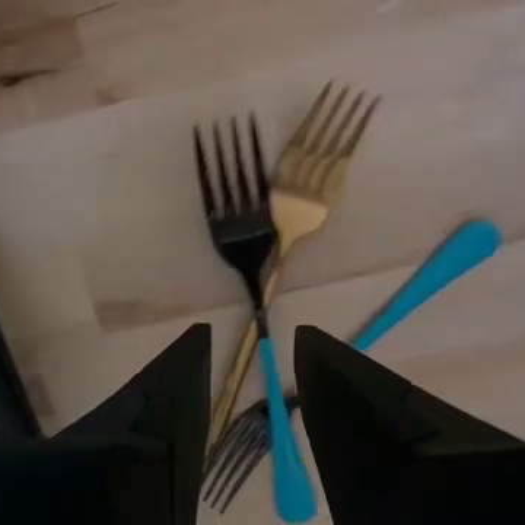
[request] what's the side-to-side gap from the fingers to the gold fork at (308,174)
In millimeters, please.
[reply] right 28
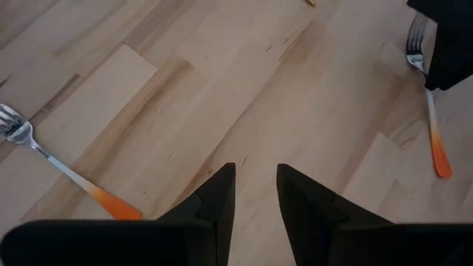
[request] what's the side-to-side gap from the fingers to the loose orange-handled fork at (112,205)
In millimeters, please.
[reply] left 124
